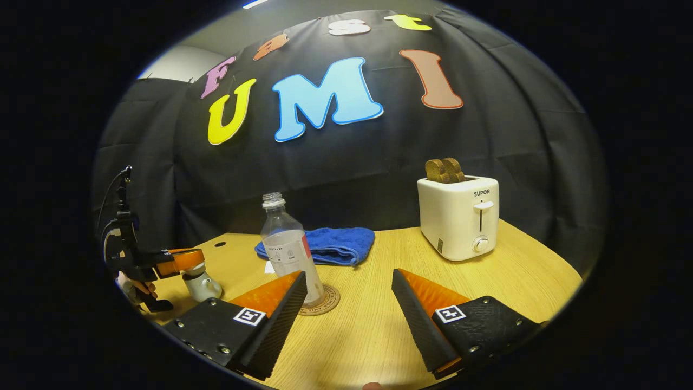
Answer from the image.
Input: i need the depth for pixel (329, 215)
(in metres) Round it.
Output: 0.52 m.
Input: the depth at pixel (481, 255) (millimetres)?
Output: 241 mm.
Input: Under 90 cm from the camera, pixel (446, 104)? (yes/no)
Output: Yes.
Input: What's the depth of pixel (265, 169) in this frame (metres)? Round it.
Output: 0.52 m.
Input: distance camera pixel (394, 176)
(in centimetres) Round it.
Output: 45 cm.
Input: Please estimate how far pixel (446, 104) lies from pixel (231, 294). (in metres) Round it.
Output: 0.74 m.
